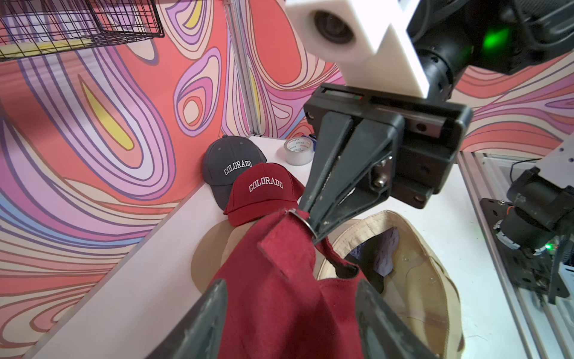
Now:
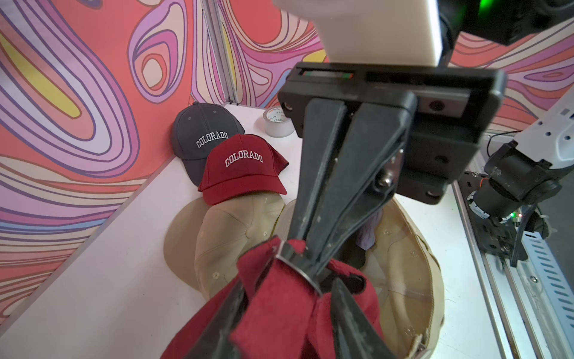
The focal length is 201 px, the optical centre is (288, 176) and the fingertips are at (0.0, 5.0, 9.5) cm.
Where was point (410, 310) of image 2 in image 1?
[430, 337]
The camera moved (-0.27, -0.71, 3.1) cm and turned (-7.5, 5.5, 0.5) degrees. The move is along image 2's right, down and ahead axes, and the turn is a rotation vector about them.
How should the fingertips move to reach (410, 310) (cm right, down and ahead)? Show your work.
Match in image 1: (430, 337)
Lens distortion: small
With the camera's turn undone = (430, 337) rotated by (7.5, -5.5, -0.5) degrees = (394, 289)
Disparity in y = 289 - 310 = -21 px
Pixels from centre = 289 - 176 = 113 px
Depth = (focal length × move down - pixels from centre × move ahead) / disparity = (201 × (-0.71) - 113 × 3.1) / (-21) = (-142.71 - 350.3) / (-21) = -493.01 / (-21) = 23.5 cm
Right of the camera ≈ 14.3 cm
Down from the camera ≈ 14.7 cm
From the fingertips = (right, down, depth) - fingertips = (14.3, 14.7, 23.5) - (0.0, 5.0, 9.5) = (14.3, 9.7, 14.0) cm
Between the fingers? no
